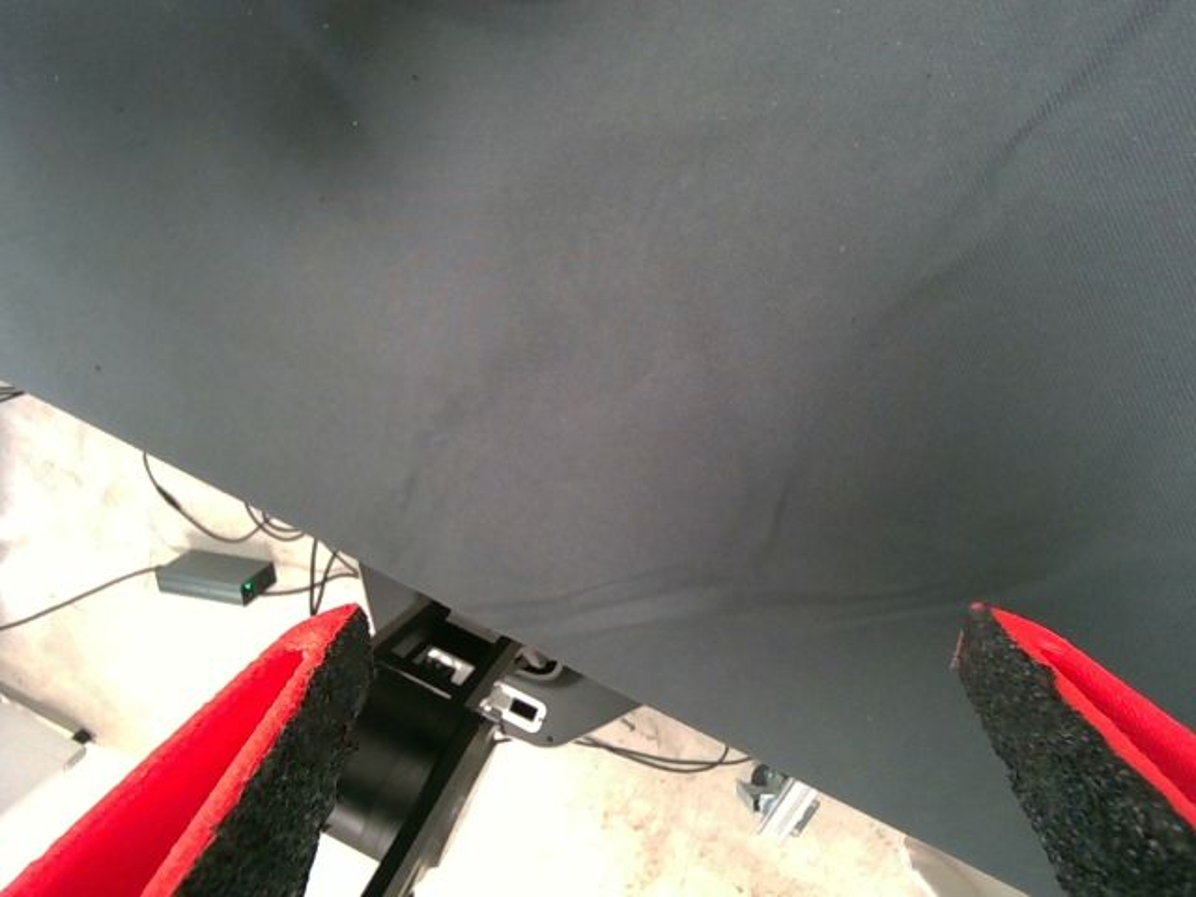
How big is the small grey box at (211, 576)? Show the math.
True span ≈ 22.0 cm
Edge pixels: (160, 569), (269, 585)
Span in pixels = √((269 − 160)² + (585 − 569)²) = 110 px
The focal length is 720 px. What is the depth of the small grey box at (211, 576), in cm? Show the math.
Distance = focal length × true span ÷ span in pixels = 720 × 22.0 ÷ 110 = 144.0 cm
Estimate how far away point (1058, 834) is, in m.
0.08
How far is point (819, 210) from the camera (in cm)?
19.2
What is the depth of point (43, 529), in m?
1.61
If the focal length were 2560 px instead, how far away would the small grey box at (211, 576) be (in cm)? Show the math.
Distance = focal length × true span ÷ span in pixels = 2560 × 22.0 ÷ 110 = 512.0 cm
